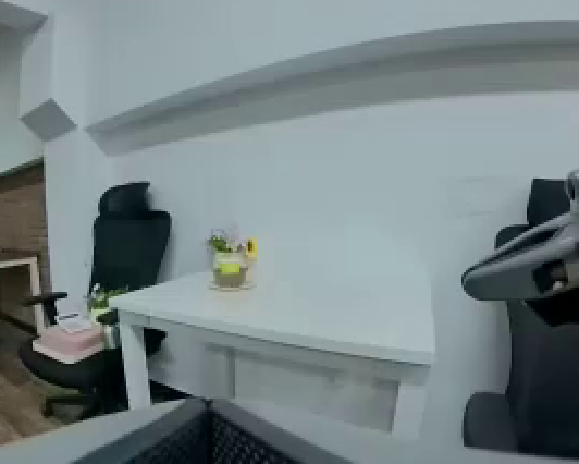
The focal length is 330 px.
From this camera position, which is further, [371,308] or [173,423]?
[371,308]

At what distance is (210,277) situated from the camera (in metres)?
1.155

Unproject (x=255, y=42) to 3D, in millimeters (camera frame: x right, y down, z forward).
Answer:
(-95, -682, 1096)

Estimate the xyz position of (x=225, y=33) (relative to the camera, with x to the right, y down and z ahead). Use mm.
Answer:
(-213, -761, 1137)

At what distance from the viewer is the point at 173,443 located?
0.077 meters

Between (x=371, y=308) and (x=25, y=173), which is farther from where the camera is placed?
(x=25, y=173)

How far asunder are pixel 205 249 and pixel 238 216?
0.732 feet

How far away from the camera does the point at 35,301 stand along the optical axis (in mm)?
1181

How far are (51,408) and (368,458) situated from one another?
1.884 meters

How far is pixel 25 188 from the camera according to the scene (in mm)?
2056

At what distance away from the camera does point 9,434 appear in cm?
101.4

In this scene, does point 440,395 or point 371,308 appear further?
point 440,395

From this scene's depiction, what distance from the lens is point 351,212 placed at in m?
1.179

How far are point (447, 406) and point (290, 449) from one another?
129.8 cm

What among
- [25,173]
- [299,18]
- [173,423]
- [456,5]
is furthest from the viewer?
[25,173]

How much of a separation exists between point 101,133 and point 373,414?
1893 millimetres

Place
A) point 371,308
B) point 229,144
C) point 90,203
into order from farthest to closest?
point 90,203, point 229,144, point 371,308

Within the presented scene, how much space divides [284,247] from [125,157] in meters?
1.000

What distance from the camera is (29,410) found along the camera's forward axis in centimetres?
122.5

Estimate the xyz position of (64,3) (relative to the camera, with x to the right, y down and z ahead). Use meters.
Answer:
(-1.174, -1.324, 1.340)

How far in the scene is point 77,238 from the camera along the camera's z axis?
151.7 centimetres

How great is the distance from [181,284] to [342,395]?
75.3 centimetres

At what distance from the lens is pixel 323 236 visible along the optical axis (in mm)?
1220
